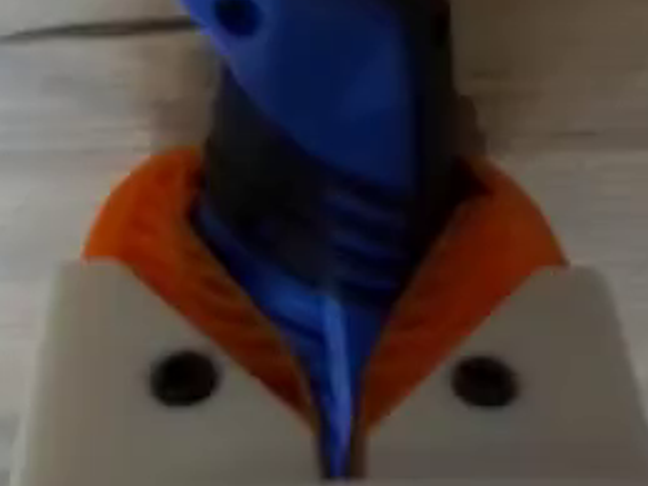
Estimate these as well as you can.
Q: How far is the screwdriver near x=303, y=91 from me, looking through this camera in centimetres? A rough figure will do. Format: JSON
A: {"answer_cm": 16}
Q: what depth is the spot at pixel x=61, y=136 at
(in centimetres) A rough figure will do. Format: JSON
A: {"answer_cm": 20}
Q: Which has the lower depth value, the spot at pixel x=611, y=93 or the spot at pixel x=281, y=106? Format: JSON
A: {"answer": "spot at pixel x=281, y=106"}
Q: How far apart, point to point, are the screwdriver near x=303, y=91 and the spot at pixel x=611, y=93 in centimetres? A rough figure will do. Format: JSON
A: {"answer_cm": 7}
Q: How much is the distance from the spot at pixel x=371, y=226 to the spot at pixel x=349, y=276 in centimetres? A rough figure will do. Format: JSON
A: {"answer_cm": 1}
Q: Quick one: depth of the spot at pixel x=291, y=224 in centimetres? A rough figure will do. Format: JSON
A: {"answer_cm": 17}
